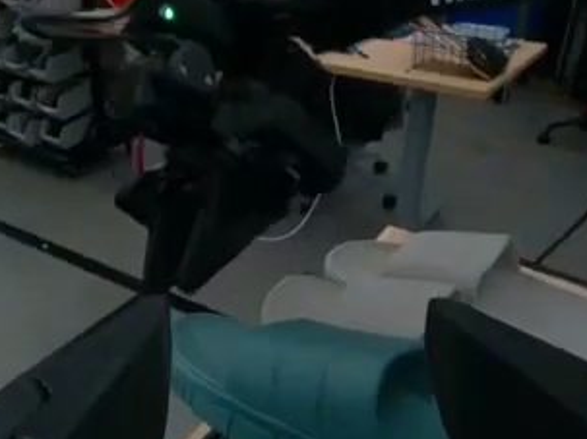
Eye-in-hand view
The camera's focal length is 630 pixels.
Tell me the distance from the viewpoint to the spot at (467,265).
45.9 cm
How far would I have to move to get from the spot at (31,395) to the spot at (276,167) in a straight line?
30.7 cm
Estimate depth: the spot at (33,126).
293.2 cm
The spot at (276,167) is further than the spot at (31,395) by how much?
30.2 cm
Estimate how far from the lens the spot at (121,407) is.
7.6 cm
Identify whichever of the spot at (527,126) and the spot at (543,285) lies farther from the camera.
the spot at (527,126)
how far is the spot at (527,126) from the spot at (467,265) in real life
365.1 cm
